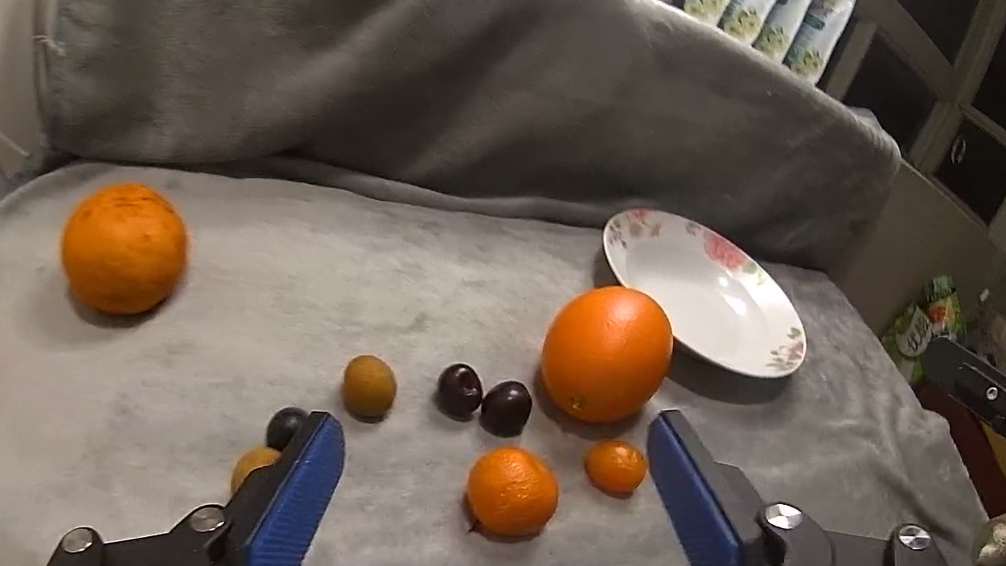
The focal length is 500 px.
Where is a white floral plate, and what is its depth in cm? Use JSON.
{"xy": [728, 309], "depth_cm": 37.0}
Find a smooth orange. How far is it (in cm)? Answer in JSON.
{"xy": [514, 494], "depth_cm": 17.7}
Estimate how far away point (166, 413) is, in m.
0.174
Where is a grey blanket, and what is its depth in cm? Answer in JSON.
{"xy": [379, 40], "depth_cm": 27.5}
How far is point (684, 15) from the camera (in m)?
0.322
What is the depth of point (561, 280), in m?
0.336
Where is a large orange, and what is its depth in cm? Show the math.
Pixel: (608, 346)
Opposite edges: (592, 421), (619, 287)
Apparent span = √((619 - 592)² + (421 - 287)²) = 137 px
Actual span ≈ 6.7 cm
Distance = focal length · actual span / apparent span = 500 · 6.7 / 137 = 24.5 cm
